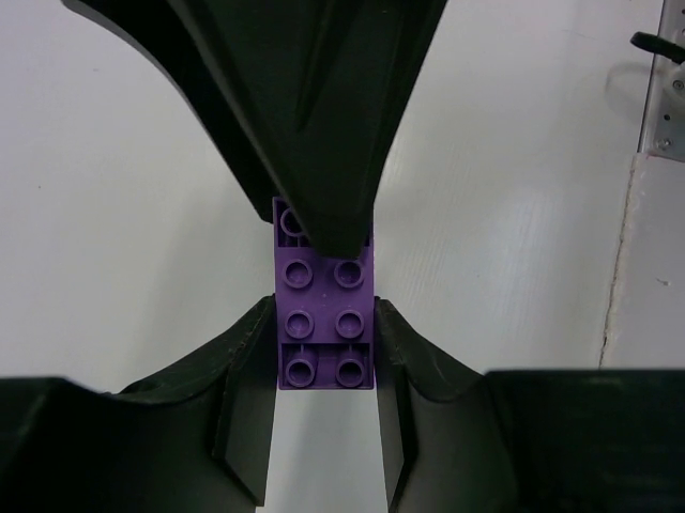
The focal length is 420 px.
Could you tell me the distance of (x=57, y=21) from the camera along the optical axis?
1.450 feet

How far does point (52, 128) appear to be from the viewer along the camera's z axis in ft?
1.38

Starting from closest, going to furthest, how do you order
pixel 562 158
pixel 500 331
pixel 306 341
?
pixel 306 341, pixel 500 331, pixel 562 158

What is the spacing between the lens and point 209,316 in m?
0.39

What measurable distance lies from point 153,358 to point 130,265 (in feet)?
0.30

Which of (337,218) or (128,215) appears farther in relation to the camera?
(128,215)

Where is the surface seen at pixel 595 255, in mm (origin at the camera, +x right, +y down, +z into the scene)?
(235, -1, 392)

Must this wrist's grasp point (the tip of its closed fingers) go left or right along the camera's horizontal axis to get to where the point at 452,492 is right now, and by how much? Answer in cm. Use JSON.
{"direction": "right", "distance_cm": 2.1}

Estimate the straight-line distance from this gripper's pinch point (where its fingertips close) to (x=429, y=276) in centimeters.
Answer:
25.6

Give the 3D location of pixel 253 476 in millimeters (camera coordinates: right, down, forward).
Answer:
(-22, 52, 99)

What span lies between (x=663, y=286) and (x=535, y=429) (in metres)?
0.45

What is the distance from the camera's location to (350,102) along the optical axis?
0.10 m

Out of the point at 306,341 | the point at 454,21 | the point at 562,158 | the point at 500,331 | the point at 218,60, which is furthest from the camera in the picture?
the point at 454,21

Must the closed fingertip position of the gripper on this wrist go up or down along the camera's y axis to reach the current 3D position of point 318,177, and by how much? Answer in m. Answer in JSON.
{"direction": "up", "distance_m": 0.038}

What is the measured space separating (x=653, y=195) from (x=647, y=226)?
0.03m

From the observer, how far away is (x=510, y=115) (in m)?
0.42

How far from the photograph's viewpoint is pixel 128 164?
1.355ft

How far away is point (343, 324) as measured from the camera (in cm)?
13.2

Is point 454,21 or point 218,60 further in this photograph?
point 454,21

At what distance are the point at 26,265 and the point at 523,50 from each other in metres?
0.54

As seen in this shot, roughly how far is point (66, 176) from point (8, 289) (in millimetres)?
120

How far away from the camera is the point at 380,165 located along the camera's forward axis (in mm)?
108

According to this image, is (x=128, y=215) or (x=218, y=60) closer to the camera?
(x=218, y=60)

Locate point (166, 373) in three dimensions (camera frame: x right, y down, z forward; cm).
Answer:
(-3.6, 2.3, 8.3)

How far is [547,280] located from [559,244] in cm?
3.7

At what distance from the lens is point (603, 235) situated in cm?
39.6

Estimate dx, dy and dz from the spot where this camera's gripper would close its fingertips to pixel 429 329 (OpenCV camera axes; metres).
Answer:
(0.083, 0.048, 0.233)
